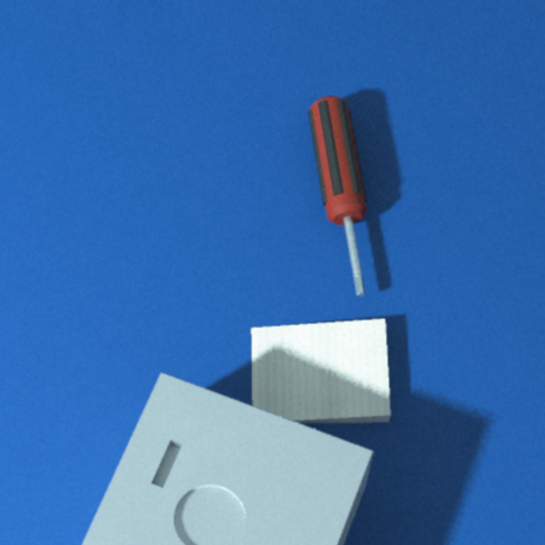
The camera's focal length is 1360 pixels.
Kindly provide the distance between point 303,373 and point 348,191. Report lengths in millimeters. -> Around 105 millimeters.
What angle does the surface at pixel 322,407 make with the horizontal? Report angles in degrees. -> Around 8°.
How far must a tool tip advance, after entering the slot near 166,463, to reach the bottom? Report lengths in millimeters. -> Around 7 millimeters.
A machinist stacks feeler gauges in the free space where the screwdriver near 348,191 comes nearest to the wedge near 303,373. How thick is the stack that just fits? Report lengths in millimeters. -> Around 14 millimeters.
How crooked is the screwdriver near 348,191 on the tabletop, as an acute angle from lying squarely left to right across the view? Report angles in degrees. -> Around 83°.
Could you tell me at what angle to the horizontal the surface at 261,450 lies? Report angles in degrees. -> Around 0°.
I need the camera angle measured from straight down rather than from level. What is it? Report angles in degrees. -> Around 27°.
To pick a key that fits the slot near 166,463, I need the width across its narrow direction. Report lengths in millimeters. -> Around 6 millimeters.
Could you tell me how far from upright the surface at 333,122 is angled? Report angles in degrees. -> Around 82°.
